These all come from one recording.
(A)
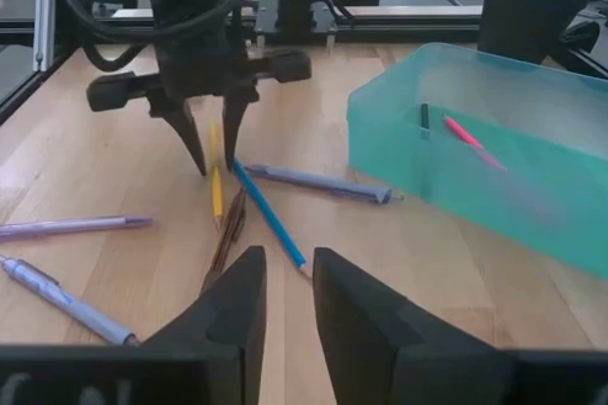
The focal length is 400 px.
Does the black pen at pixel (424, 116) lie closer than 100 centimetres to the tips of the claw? yes
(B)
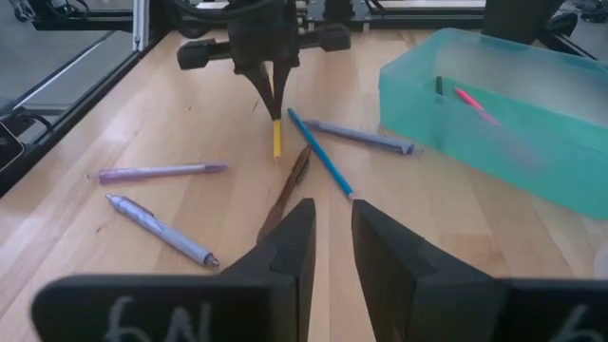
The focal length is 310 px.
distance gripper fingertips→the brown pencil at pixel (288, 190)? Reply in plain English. Around 19.5 centimetres, I'd say.
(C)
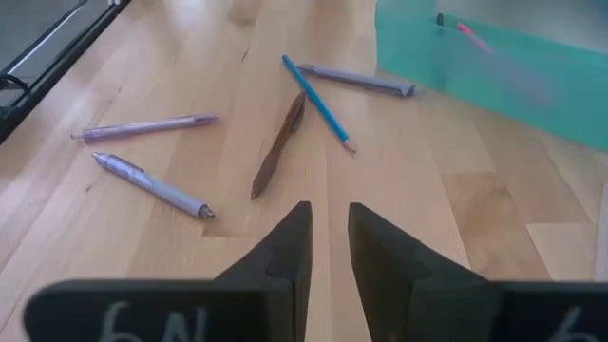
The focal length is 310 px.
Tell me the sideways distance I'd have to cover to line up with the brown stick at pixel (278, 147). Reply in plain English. About 3.4 centimetres left.
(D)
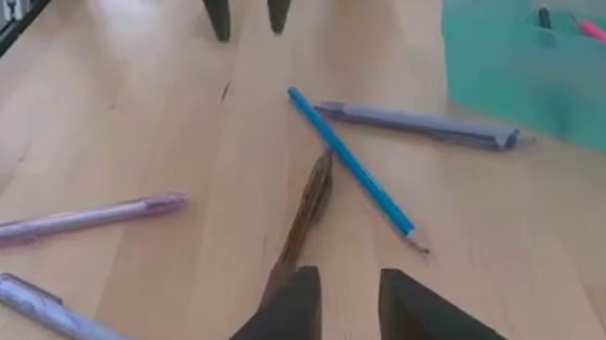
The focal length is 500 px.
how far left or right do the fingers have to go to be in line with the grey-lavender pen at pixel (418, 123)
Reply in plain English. Something like 6.0 centimetres right.
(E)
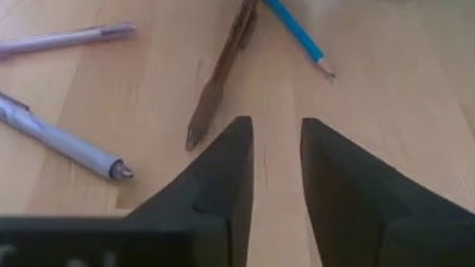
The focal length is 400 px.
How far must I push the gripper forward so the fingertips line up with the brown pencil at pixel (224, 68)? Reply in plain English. 14.5 centimetres from the fingertips.
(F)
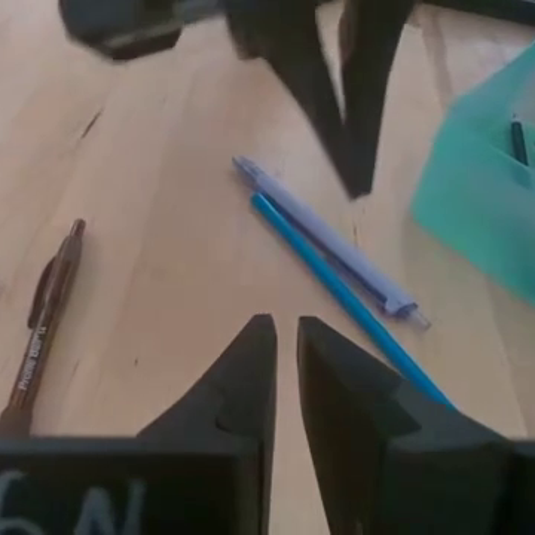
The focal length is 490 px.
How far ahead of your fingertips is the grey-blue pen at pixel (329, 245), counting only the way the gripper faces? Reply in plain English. Roughly 14.8 centimetres.
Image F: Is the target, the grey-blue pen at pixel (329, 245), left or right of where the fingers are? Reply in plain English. Pretty sure it's right.
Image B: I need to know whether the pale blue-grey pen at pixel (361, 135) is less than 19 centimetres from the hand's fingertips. no
